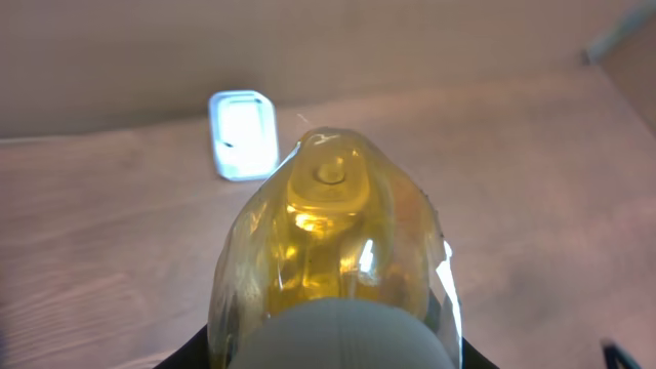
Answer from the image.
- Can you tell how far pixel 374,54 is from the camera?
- 60.8 cm
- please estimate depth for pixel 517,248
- 60.6 cm
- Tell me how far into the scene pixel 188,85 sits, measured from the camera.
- 55.1 cm
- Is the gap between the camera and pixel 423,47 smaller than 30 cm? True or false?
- false
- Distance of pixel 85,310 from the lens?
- 45.9 cm
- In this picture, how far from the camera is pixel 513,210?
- 64.0 cm
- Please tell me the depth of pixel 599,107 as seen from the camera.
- 80.9 cm
